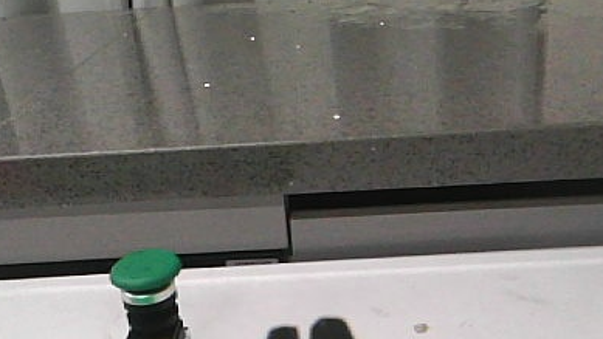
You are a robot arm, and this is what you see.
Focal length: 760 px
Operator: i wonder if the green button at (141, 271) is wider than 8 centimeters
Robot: no
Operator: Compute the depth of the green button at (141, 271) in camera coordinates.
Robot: about 16.1 inches
